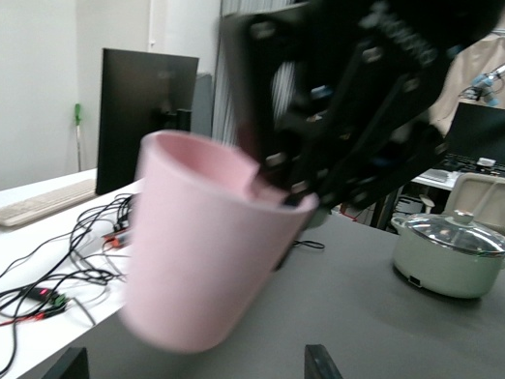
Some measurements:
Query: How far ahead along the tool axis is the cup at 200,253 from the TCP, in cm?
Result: approx. 0.7 centimeters
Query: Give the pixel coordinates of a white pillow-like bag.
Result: I don't see the white pillow-like bag anywhere in the frame.
